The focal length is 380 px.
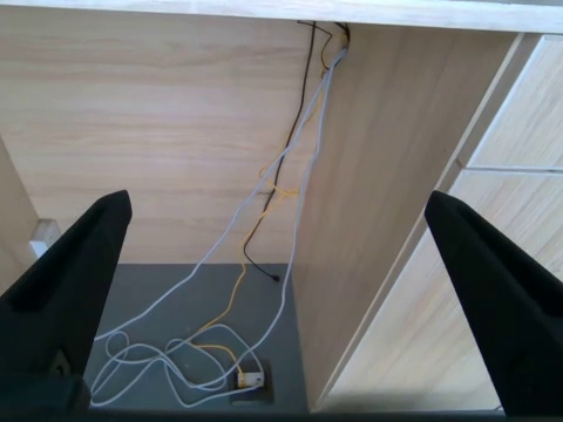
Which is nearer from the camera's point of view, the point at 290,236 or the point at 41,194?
the point at 41,194

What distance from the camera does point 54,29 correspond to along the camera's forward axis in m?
0.713

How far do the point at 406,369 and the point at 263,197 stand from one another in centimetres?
52.4

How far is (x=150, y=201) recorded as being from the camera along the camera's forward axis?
40.13 inches

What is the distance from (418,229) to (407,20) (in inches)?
9.99

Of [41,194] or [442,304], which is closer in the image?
[442,304]

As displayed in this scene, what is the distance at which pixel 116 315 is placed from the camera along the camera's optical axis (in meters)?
1.077

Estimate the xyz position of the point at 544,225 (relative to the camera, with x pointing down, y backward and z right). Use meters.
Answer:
(0.017, -0.458, 0.287)

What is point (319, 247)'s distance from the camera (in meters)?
0.899

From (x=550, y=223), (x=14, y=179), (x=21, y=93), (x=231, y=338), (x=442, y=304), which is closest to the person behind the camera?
(x=550, y=223)

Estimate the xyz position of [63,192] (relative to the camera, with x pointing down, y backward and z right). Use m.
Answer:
(-0.045, -0.976, -0.556)

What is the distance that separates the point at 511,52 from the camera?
0.329 m

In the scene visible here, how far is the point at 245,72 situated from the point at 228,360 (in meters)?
0.716

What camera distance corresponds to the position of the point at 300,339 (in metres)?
1.073

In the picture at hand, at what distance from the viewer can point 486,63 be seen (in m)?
0.361

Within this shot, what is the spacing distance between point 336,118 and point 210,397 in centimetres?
72.9

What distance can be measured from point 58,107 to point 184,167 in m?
0.299

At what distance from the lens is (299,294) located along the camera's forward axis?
3.601ft

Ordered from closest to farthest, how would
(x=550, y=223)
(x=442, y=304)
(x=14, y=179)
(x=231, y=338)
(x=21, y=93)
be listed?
(x=550, y=223)
(x=442, y=304)
(x=21, y=93)
(x=14, y=179)
(x=231, y=338)

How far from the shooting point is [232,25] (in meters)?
0.750

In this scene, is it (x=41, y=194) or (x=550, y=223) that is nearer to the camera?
(x=550, y=223)

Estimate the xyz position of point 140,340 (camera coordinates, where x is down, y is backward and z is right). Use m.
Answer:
(0.352, -1.042, -0.383)

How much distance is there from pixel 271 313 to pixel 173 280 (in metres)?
0.309
